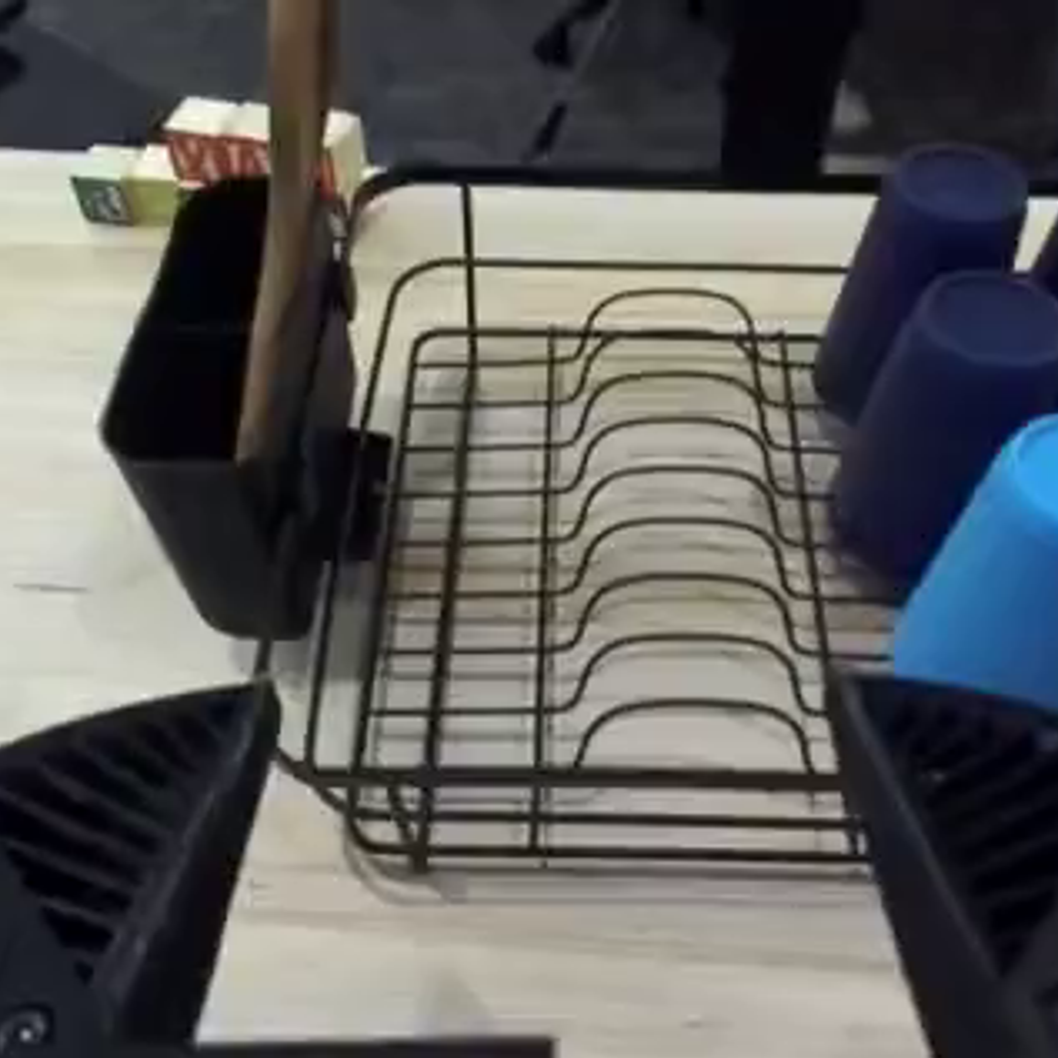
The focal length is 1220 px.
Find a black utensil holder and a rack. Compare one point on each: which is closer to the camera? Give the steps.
Black utensil holder: pixel (258, 515), depth ≈ 39.1 cm
Rack: pixel (562, 665), depth ≈ 47.8 cm
Depths: 39.1 < 47.8
Closer to the camera: black utensil holder
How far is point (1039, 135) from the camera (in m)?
2.210
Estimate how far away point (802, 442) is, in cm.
55.2
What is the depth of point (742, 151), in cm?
172.5
